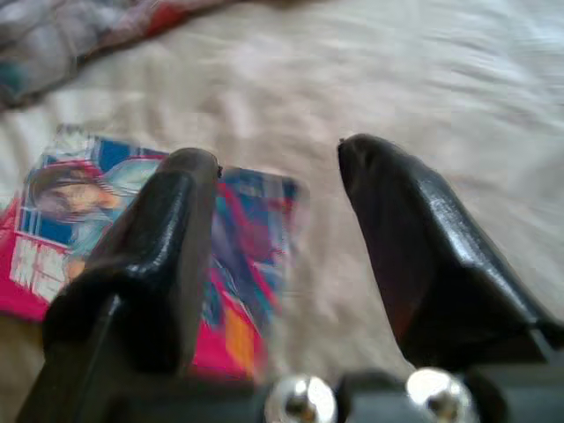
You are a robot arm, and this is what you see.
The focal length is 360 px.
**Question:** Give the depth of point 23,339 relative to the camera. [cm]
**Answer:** approx. 25.0 cm

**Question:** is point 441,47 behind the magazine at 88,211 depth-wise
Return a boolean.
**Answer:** true

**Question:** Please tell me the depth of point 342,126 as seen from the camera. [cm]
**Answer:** approx. 38.1 cm

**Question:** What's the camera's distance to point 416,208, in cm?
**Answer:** approx. 6.4 cm

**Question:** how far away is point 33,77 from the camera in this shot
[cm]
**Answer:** approx. 32.7 cm

